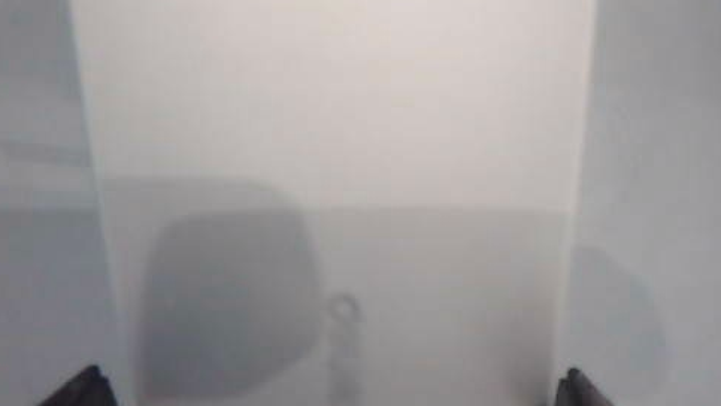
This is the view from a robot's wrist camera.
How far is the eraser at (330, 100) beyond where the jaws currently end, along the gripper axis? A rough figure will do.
approx. 18 mm

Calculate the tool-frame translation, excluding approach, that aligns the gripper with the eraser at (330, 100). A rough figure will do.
left: 1 mm and up: 37 mm

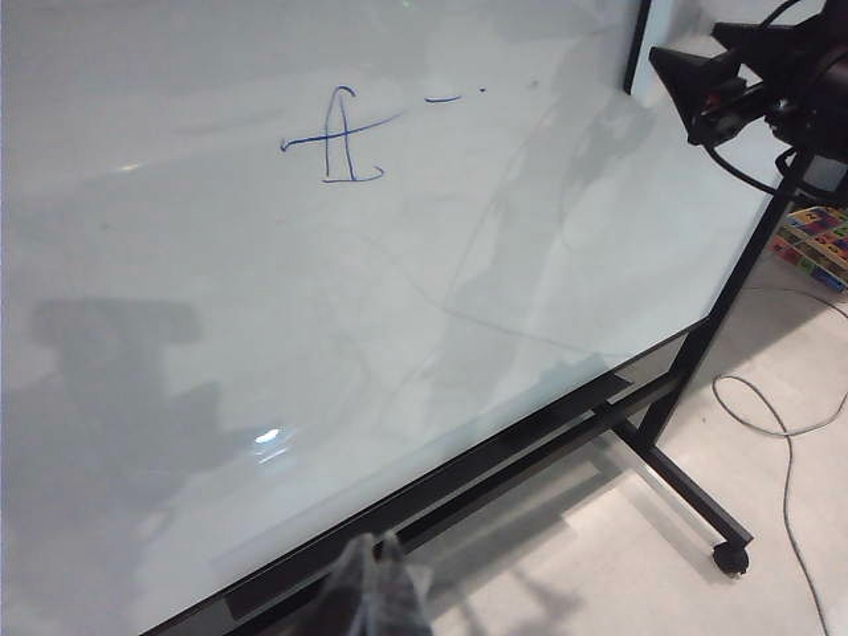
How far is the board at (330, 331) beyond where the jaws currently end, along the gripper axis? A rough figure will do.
approx. 341 mm

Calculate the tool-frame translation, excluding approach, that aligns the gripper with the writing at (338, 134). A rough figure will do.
left: 52 mm and up: 0 mm

